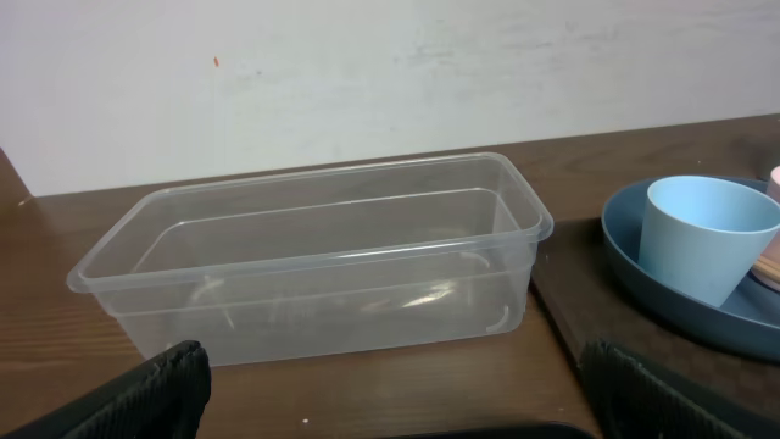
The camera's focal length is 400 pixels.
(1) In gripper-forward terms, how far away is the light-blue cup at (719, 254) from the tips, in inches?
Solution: 5.6 in.
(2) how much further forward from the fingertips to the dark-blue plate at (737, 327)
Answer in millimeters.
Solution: 113 mm.
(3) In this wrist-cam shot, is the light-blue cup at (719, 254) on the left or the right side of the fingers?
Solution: Right.
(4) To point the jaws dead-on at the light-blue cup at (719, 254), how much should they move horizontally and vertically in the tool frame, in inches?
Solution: Right: 8.1 in, then down: 2.2 in.
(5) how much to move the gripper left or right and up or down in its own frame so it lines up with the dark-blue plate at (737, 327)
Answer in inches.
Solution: Right: 8.2 in, then down: 3.5 in.
